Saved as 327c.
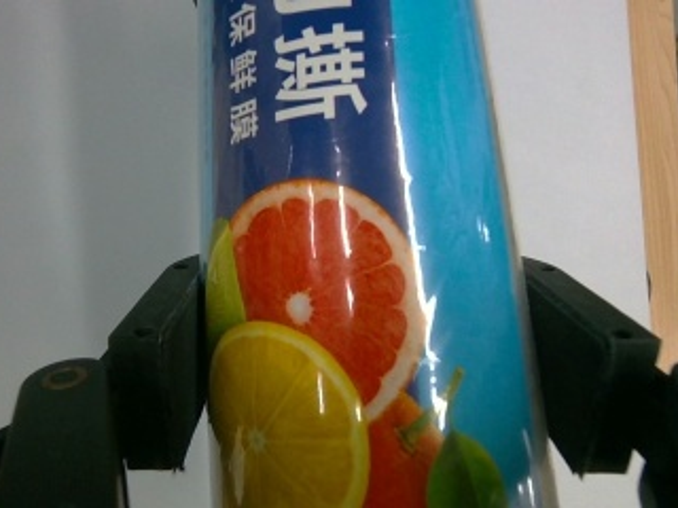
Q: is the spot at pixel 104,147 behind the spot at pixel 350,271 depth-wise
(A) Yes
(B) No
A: (A) Yes
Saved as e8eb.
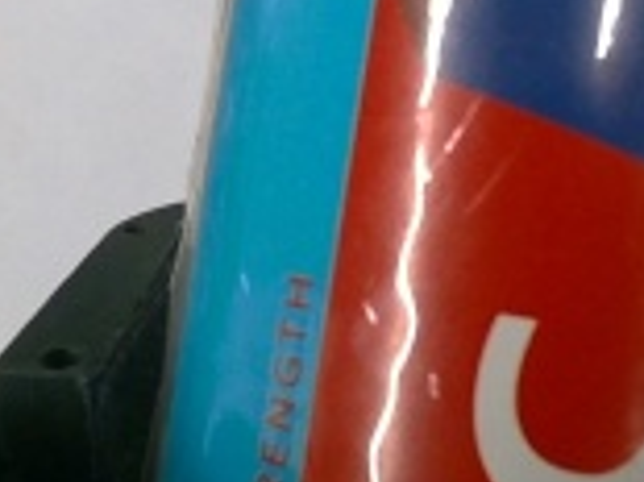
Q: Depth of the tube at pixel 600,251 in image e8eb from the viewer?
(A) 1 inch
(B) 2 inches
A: (B) 2 inches
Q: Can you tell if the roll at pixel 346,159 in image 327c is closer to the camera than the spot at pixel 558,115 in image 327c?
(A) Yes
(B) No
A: (A) Yes
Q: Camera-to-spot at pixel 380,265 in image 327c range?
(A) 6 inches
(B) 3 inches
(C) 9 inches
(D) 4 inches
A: (B) 3 inches
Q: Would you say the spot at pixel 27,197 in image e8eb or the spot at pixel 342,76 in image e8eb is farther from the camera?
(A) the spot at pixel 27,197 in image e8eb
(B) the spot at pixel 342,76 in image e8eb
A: (A) the spot at pixel 27,197 in image e8eb
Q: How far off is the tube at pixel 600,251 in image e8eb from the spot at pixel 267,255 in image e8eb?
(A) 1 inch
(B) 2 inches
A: (A) 1 inch
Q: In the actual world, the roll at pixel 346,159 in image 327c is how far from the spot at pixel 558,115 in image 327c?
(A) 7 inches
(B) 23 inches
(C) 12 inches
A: (C) 12 inches
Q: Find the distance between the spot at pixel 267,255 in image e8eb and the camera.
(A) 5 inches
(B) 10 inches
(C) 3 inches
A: (C) 3 inches
